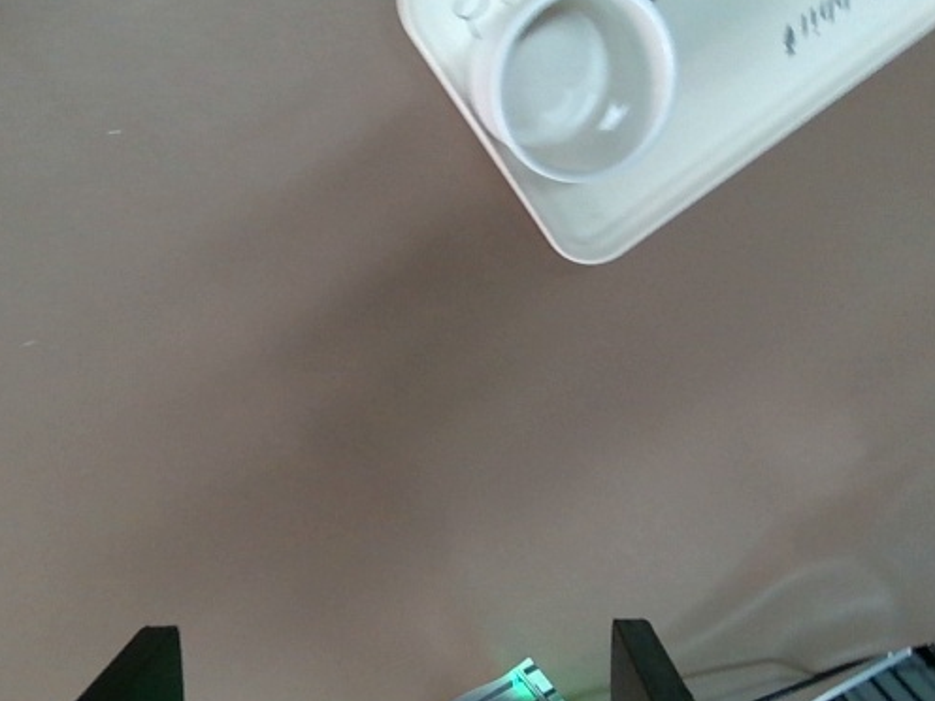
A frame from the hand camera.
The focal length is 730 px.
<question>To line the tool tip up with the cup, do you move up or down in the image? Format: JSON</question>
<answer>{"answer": "up"}</answer>
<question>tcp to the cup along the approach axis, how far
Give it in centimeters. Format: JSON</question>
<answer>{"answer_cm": 29.7}</answer>
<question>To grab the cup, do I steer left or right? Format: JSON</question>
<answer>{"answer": "right"}</answer>
